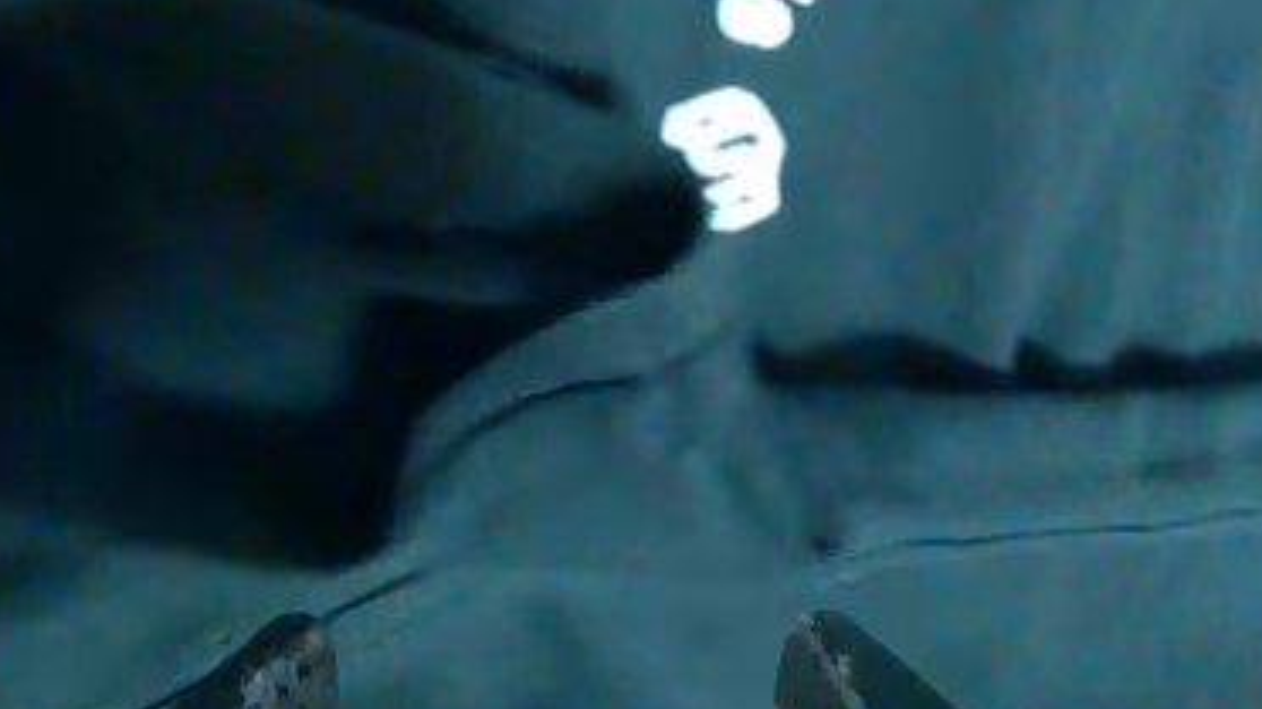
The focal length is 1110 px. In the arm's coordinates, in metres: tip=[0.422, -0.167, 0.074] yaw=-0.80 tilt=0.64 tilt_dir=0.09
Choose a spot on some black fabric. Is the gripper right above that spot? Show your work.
Black fabric: at (1100, 178)
Spot straight below the gripper: (348, 522)
Error right in the image ≈ 0.165 m
Error up in the image ≈ 0.062 m
Image right, in the arm's axes = (cos(yaw), sin(yaw)) = (cos(-0.80), sin(-0.80)) = (0.697, -0.717)
Image up, in the arm's axes = (-sin(yaw), cos(yaw)) = (0.717, 0.697)
Move = error right × image right + error up × image up = 0.165 × (0.697, -0.717) + 0.062 × (0.717, 0.697) = (0.159, -0.075) m
New position = tip + move = (0.422, -0.167) + (0.159, -0.075) = (0.581, -0.242) m
Distance to move = √(0.159² + (-0.075)²) = 0.176 m
Lined up (within 0.02 m)? 0.176 ≥ 0.02, so no
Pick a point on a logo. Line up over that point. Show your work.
Logo: at (754, 18)
Spot straight below the gripper: (348, 522)
Error right in the image ≈ 0.069 m
Error up in the image ≈ 0.082 m
Image right, in the arm's axes = (cos(yaw), sin(yaw)) = (cos(-0.80), sin(-0.80)) = (0.697, -0.717)
Image up, in the arm's axes = (-sin(yaw), cos(yaw)) = (0.717, 0.697)
Move = error right × image right + error up × image up = 0.069 × (0.697, -0.717) + 0.082 × (0.717, 0.697) = (0.107, 0.008) m
New position = tip + move = (0.422, -0.167) + (0.107, 0.008) = (0.529, -0.159) m
Distance to move = √(0.107² + 0.008²) = 0.107 m
Lined up before moving (within 0.02 m)? 0.107 ≥ 0.02, so no
